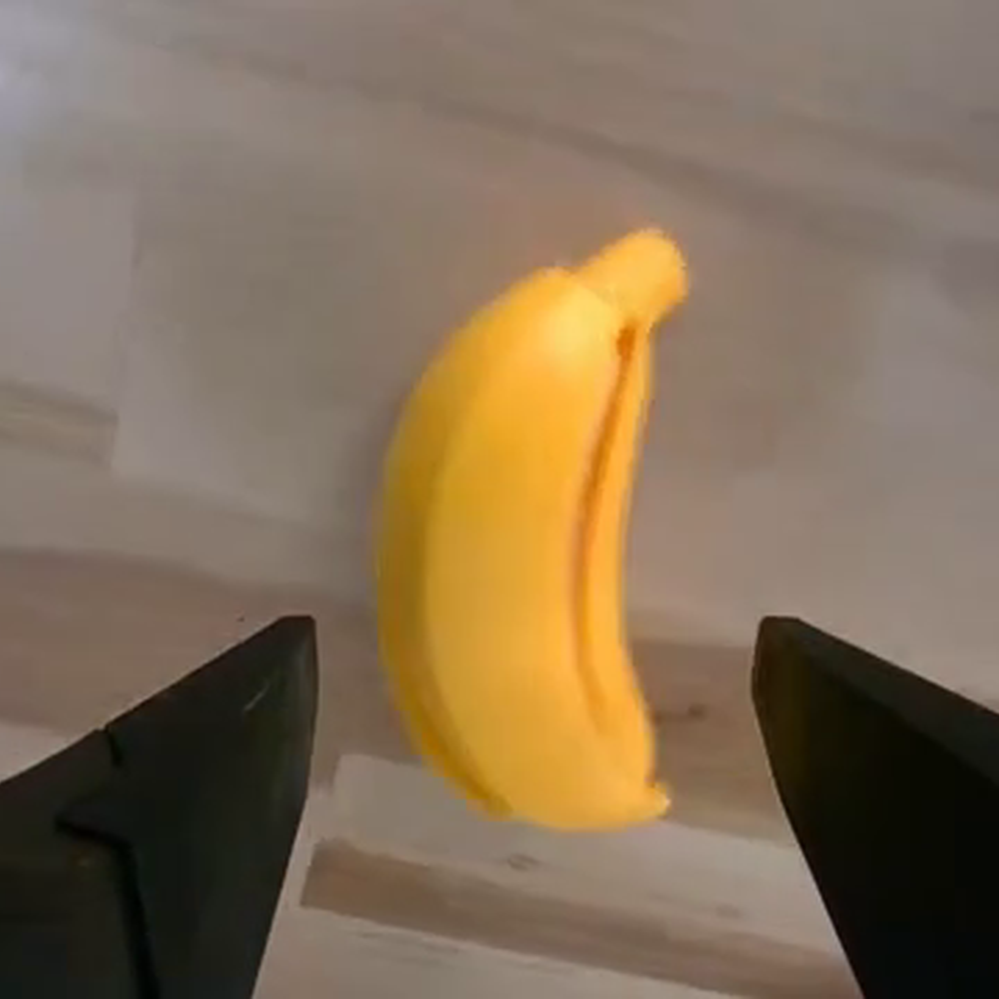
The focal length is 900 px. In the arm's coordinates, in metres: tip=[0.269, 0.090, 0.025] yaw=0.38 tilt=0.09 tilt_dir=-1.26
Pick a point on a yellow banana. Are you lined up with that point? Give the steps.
Yellow banana: at (520, 559)
Spot straight below the gripper: (549, 616)
Error right in the picture ≈ -0.004 m
Error up in the picture ≈ 0.009 m
Picture right, in the arm's axes = (cos(yaw), sin(yaw)) = (cos(0.38), sin(0.38)) = (0.929, 0.371)
Picture up, in the arm's axes = (-sin(yaw), cos(yaw)) = (-0.371, 0.929)
Move = error right * picture right + error up * picture up = -0.004 * (0.929, 0.371) + 0.009 * (-0.371, 0.929) = (-0.007, 0.007) m
Target = tip + move = (0.269, 0.090) + (-0.007, 0.007) = (0.262, 0.097) m
Distance to move = sqrt((-0.007)^2 + 0.007^2) = 0.010 m
Lined up (within 0.02 m)? 0.010 < 0.02, so yes
